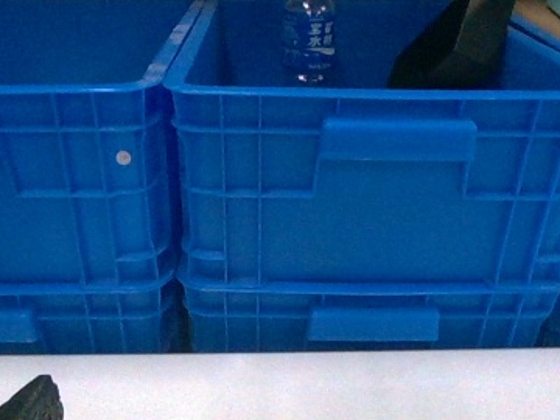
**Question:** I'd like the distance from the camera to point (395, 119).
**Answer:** 16.5 in

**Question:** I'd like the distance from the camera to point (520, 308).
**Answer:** 19.7 in

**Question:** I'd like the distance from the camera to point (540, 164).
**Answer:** 17.6 in

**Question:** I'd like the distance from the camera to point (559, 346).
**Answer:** 22.5 in

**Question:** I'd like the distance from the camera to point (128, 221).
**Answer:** 17.9 in

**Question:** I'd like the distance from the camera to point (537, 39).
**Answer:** 24.1 in

